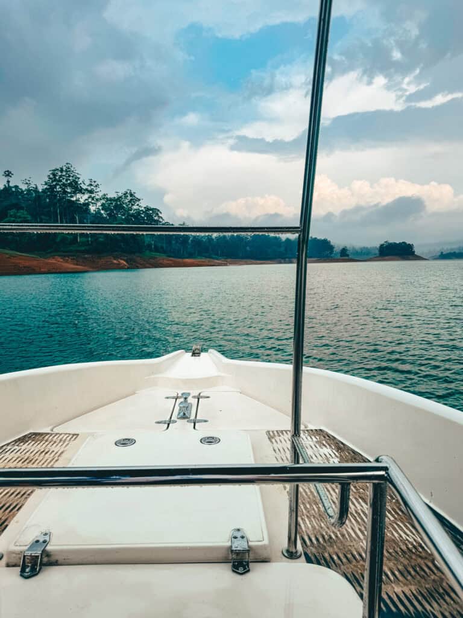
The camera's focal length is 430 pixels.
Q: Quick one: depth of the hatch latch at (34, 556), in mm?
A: Close to 989 mm.
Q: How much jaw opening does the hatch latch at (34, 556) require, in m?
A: 0.042 m
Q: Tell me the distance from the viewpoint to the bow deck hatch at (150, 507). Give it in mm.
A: 1135 mm, roughly.
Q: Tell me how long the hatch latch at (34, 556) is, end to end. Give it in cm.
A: 11.9 cm end to end.
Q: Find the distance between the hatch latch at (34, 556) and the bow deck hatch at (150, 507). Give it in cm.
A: Around 28.3 cm.
